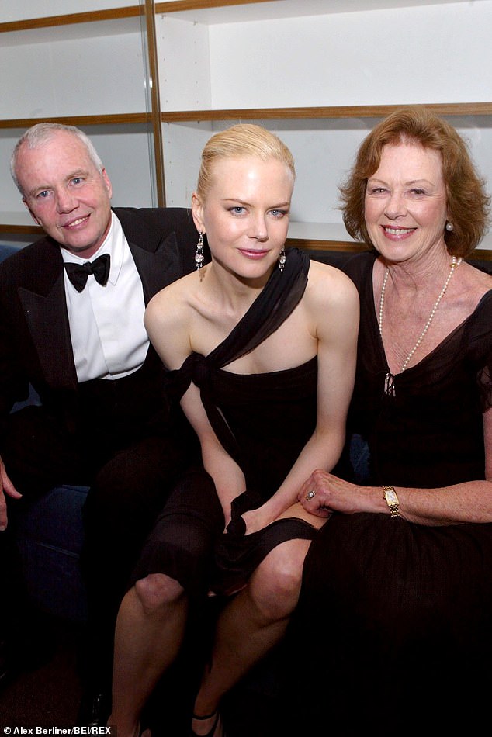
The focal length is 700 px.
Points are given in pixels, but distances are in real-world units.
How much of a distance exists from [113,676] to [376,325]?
970 millimetres

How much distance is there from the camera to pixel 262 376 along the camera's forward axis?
5.26 ft

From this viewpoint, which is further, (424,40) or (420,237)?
(424,40)

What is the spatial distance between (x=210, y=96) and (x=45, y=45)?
3.02ft

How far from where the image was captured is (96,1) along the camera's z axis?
10.3ft

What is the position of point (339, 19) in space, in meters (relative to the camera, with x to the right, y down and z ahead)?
(0.37, -1.36, 2.73)

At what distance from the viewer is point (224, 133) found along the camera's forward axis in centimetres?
143

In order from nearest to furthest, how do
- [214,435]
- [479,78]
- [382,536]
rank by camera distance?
1. [382,536]
2. [214,435]
3. [479,78]

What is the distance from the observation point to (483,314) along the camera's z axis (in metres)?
1.50

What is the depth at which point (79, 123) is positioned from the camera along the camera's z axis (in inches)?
123

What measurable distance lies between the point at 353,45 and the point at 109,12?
1.04m

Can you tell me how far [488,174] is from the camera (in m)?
2.66

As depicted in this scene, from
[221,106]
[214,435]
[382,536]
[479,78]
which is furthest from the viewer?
[221,106]

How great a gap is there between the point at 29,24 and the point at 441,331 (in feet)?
8.28

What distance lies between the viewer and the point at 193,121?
3.05 metres

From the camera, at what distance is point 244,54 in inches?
118

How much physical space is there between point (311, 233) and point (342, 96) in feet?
1.94

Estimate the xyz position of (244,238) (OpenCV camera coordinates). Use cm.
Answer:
(0, -26, 141)

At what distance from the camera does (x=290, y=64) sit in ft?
9.48

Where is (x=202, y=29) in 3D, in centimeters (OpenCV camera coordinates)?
(-19, -147, 304)

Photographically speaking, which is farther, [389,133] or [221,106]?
[221,106]

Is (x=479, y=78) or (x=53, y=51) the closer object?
(x=479, y=78)

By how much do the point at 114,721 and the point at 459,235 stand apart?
1314mm
